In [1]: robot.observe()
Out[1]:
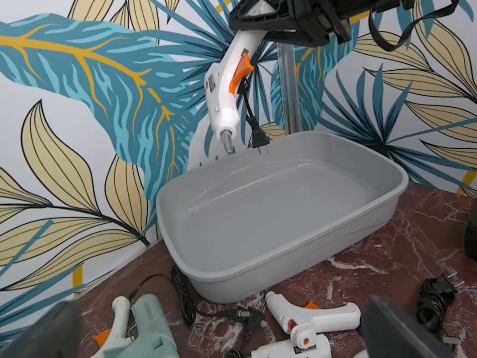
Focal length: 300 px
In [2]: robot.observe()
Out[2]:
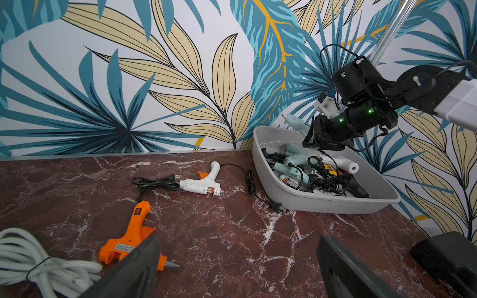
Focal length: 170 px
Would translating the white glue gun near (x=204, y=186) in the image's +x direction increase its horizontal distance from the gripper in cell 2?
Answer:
nope
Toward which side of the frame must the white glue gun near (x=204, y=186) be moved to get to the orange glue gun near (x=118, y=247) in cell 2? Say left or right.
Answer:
left
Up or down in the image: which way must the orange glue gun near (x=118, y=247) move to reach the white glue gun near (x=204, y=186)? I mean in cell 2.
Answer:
up
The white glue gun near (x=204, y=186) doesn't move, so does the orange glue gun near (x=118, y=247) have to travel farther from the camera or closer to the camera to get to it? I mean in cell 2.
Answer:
farther
